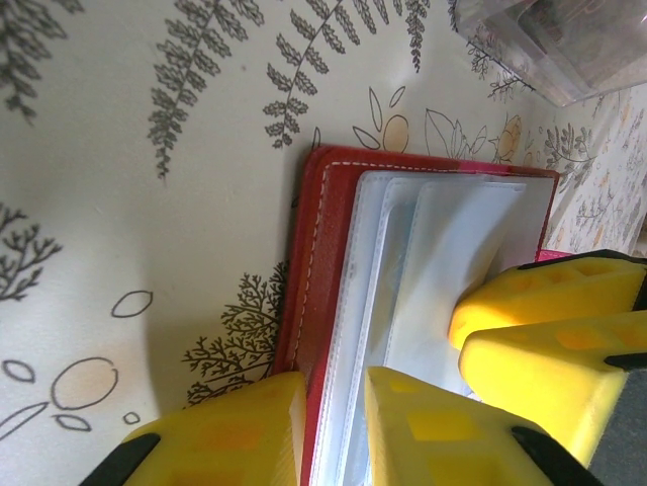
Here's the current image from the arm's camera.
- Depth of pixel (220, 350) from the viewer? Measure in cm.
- 7.8 centimetres
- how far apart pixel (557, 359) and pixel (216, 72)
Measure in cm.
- 10.0 centimetres
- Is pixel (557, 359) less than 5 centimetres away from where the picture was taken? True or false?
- false
